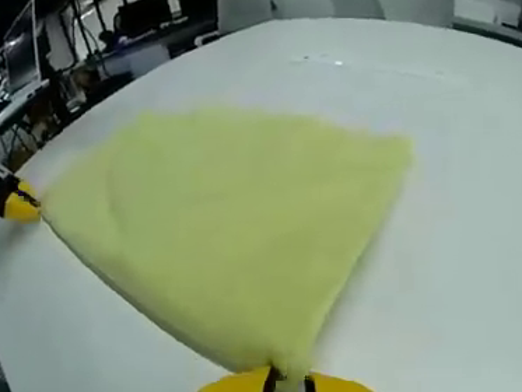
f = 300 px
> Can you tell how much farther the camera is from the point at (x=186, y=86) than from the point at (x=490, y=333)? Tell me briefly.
By about 40.6 cm.
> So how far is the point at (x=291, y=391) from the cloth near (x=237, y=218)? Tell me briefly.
Roughly 11.4 cm in a straight line.
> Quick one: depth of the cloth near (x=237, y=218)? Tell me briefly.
Estimated at 19.4 cm.
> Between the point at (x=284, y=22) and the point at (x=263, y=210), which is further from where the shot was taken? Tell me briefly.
The point at (x=284, y=22) is the more distant one.
